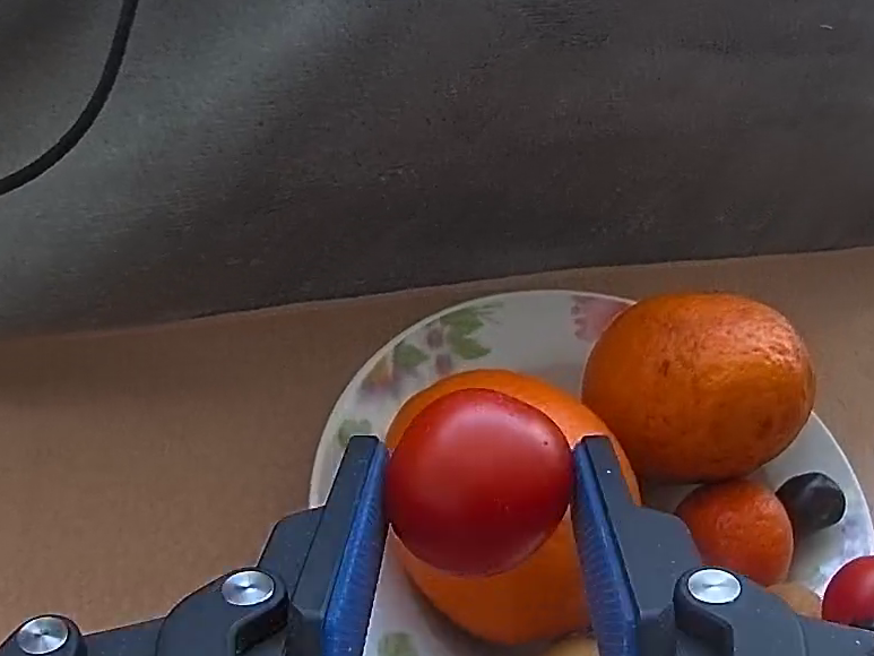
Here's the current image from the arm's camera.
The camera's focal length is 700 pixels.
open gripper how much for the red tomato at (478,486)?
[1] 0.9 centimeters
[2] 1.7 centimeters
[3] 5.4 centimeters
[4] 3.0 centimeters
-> 4
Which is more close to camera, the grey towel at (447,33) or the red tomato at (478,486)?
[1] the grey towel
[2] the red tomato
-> 2
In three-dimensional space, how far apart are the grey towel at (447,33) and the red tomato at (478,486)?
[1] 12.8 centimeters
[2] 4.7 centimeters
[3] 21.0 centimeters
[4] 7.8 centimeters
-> 1
